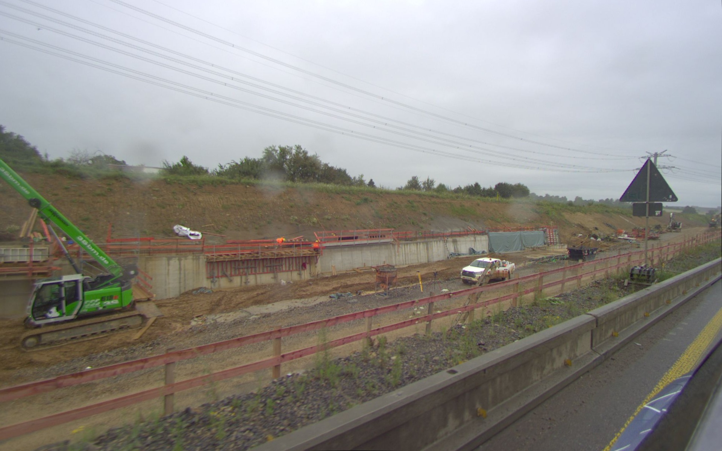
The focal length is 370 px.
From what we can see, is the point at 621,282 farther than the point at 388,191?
No

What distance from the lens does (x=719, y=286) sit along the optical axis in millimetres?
9012

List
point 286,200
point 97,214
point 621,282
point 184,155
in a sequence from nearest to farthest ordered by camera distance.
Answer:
point 621,282 < point 97,214 < point 286,200 < point 184,155

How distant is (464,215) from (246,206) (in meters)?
35.0

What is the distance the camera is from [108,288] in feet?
57.6

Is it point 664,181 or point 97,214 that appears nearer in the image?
point 664,181

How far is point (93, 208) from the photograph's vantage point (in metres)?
30.1

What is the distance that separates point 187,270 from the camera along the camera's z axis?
28306 millimetres

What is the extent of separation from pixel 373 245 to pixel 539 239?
3879cm

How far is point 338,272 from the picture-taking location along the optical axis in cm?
3502

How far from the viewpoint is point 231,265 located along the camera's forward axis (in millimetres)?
30329

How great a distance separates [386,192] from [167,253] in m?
32.3

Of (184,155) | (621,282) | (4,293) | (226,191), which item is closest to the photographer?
(621,282)

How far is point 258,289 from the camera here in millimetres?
25884

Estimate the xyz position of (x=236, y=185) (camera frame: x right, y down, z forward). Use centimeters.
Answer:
(-1294, -367, 4030)

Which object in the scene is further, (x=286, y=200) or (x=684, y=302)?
(x=286, y=200)

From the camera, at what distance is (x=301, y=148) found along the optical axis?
66.2 m

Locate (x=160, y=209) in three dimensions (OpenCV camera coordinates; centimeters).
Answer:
(-1717, -95, 3264)

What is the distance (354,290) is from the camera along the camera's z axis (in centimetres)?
2677

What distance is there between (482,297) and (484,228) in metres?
35.3

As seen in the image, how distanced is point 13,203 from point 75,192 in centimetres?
403

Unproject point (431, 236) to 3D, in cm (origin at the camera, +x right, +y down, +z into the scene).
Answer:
(990, 193, 4879)

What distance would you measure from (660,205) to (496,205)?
64000mm
